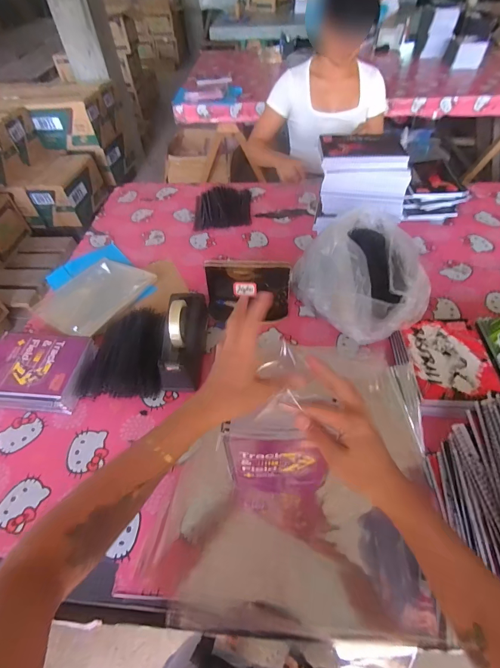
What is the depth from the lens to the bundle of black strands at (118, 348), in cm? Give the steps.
Opposite edges: (141, 308), (141, 398)
Physical size across the line of sight ≈ 19.3 cm
Size in the image = 398 - 308 = 90 px
Focal length ≈ 340 px
Depth = focal length * physical size / size in the image = 340 * 19.3 / 90 = 72.9 cm
